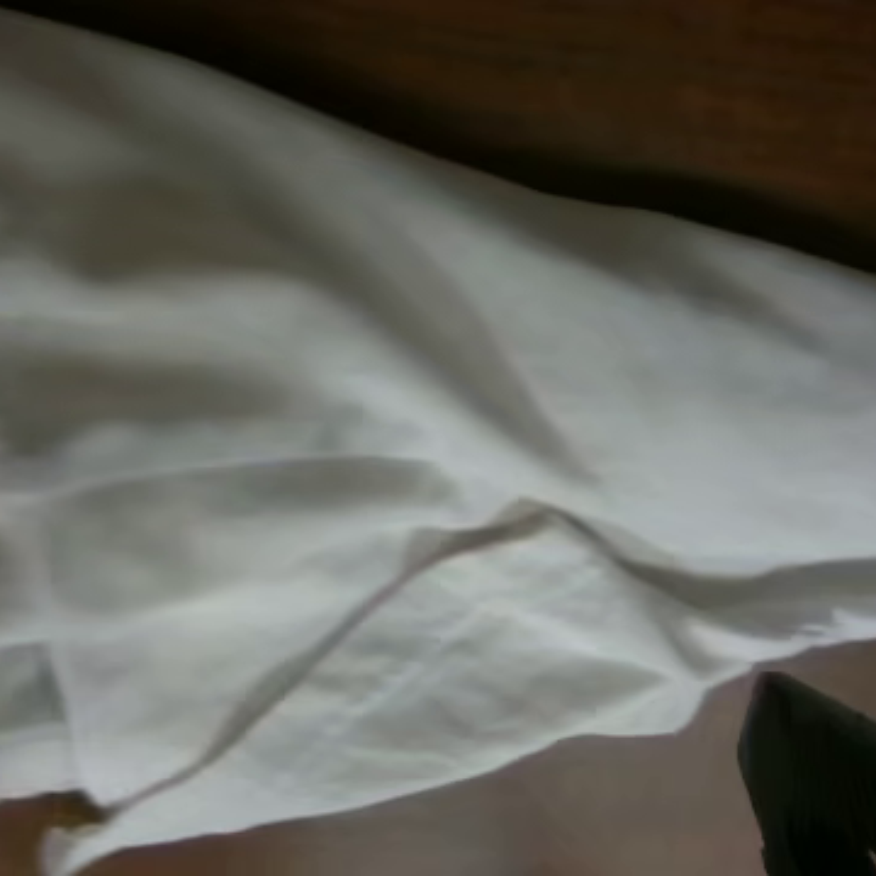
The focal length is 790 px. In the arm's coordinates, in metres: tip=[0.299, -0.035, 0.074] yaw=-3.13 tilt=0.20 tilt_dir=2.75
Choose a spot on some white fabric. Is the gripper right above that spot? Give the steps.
White fabric: pixel (344, 461)
Spot straight below the gripper: (296, 433)
Offset right in the picture ≈ 0.010 m
Offset up in the picture ≈ -0.007 m
Picture right, in the arm's axes = (cos(yaw), sin(yaw)) = (cos(-3.13), sin(-3.13)) = (-1.000, -0.012)
Picture up, in the arm's axes = (-sin(yaw), cos(yaw)) = (0.012, -1.000)
Move = offset right × picture right + offset up × picture up = 0.010 × (-1.000, -0.012) + (-0.007) × (0.012, -1.000) = (-0.010, 0.007) m
New position = tip + move = (0.299, -0.035) + (-0.010, 0.007) = (0.289, -0.028) m
Length of the move = √((-0.010)² + 0.007²) = 0.012 m
Lined up (within 0.02 m)? 0.012 < 0.02, so yes
